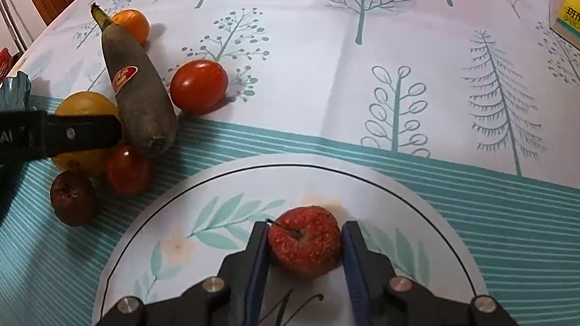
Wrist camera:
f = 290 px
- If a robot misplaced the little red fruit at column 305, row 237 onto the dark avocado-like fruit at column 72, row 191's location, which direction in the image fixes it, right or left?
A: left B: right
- B
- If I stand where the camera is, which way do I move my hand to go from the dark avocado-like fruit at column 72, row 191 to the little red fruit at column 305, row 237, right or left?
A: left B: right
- B
